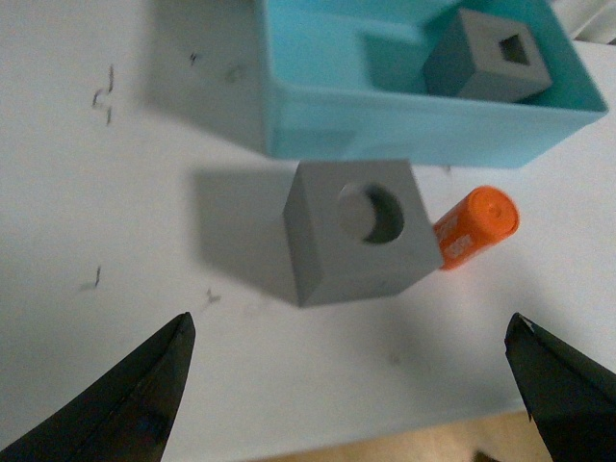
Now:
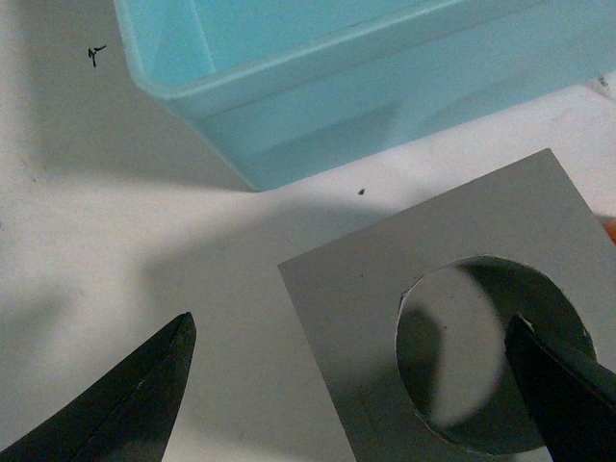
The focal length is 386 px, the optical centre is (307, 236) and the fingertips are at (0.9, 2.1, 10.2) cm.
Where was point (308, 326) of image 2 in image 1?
[307, 185]
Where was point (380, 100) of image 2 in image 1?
[349, 127]
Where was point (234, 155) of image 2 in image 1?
[280, 125]
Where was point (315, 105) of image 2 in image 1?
[325, 115]
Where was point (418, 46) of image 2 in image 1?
[371, 108]
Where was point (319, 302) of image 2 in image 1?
[313, 178]
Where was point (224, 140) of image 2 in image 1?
[282, 114]
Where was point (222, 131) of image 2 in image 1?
[284, 110]
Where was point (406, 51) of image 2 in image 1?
[367, 108]
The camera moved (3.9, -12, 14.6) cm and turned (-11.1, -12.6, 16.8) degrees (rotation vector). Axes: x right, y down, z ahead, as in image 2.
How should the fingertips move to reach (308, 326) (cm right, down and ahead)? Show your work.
In image 1: (307, 185)
Lens distortion: small
Corrected for the turn = (307, 185) rotated by (11.1, 12.6, -16.8) degrees = (367, 94)
Disparity in y = 94 − 326 = -232 px
Pixels from centre = 94 − 236 = -142 px
Depth = (focal length × move down − pixels from centre × move ahead) ÷ disparity = (386 × (-12) − (-142) × 14.6) ÷ (-232) = (-4632 − (-2073.2)) ÷ (-232) = -2558.8 ÷ (-232) = 11.0 cm
Right of the camera = (x − centre x) × depth ÷ focal length = (308 − 307) × 11.0 ÷ 386 = 0.0 cm
Down from the camera = (y − centre y) × depth ÷ focal length = (326 − 236) × 11.0 ÷ 386 = 2.6 cm
Offset = (right, down, depth) − fingertips = (0.0, 2.6, 11.0) − (0.9, 2.1, 10.2) = (-0.9, 0.5, 0.8) cm
Is that point where the fingertips would close? maybe
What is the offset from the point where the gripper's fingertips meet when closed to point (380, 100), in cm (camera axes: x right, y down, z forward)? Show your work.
In image 1: (349, 127)
Lens distortion: small
Corrected for the turn = (349, 127) rotated by (11.1, 12.6, -16.8) degrees = (394, 12)
Disparity in y = 12 − 100 = -88 px
Pixels from centre = 12 − 236 = -224 px
Depth = (focal length × move down − pixels from centre × move ahead) ÷ disparity = (386 × (-12) − (-224) × 14.6) ÷ (-88) = (-4632 − (-3270.4)) ÷ (-88) = -1361.6 ÷ (-88) = 15.5 cm
Right of the camera = (x − centre x) × depth ÷ focal length = (380 − 307) × 15.5 ÷ 386 = 2.9 cm
Down from the camera = (y − centre y) × depth ÷ focal length = (100 − 236) × 15.5 ÷ 386 = -5.5 cm
Offset = (right, down, depth) − fingertips = (2.9, -5.5, 15.5) − (0.9, 2.1, 10.2) = (2.0, -7.6, 5.3) cm
Is that point where the fingertips would close? no
